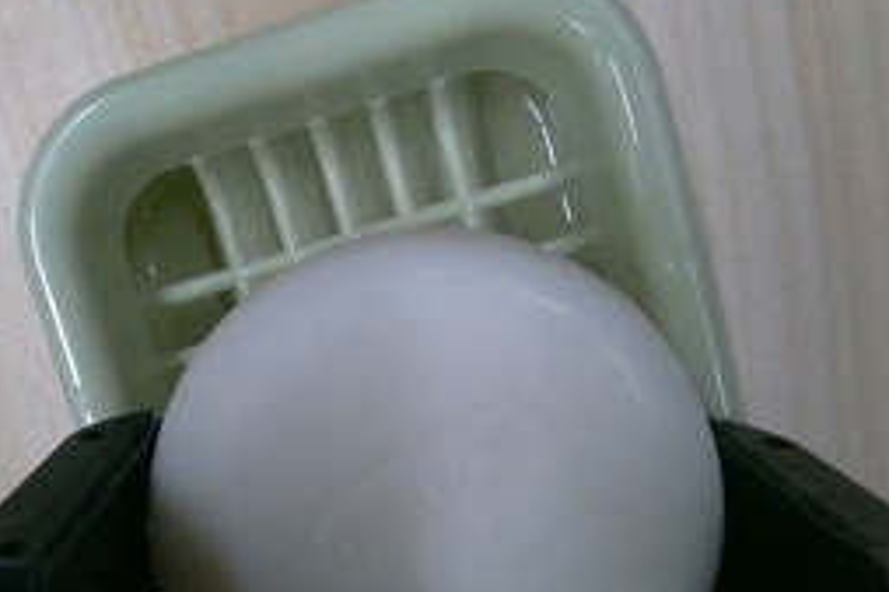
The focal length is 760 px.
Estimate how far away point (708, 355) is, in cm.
9.6
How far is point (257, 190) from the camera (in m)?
0.11
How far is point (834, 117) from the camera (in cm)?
12.1
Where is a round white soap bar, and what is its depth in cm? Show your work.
Pixel: (435, 488)
Edges: (152, 511), (719, 511)
Size in pixels = 719 - 152 = 567 px
Actual size ~ 5.4 cm
Depth = focal length * actual size / size in pixels = 760 * 5.4 / 567 = 7.2 cm
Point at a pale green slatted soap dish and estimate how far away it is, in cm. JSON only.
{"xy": [453, 103], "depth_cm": 10.7}
